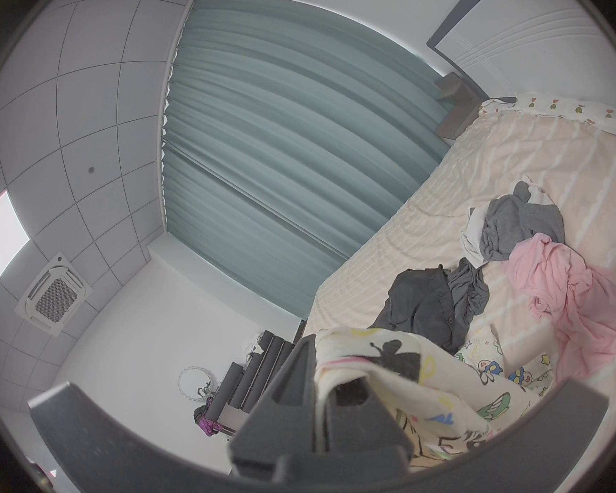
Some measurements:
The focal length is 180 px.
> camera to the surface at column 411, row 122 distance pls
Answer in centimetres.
99 cm.
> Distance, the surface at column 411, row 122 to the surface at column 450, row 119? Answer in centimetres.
28 cm.
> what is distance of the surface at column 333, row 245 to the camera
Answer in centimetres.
179 cm.
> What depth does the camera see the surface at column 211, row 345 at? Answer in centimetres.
233 cm.
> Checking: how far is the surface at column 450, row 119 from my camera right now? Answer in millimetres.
830 mm.
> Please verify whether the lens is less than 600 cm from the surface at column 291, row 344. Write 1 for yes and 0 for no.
1
